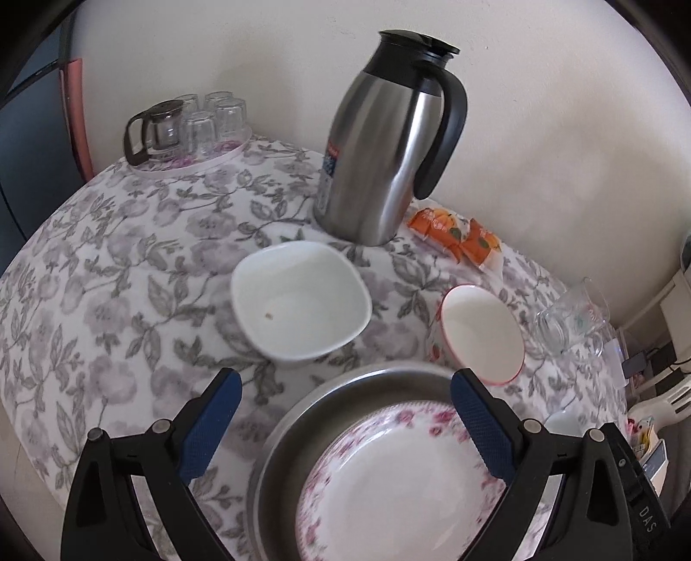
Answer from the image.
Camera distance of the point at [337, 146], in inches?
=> ~10.3 in
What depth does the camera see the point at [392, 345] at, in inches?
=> ~10.8 in
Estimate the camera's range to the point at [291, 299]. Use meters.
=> ~0.276 m
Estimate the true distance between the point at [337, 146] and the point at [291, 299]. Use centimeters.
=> ~17.7 cm
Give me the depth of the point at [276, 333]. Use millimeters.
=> ~252 mm
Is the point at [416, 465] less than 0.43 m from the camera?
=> Yes
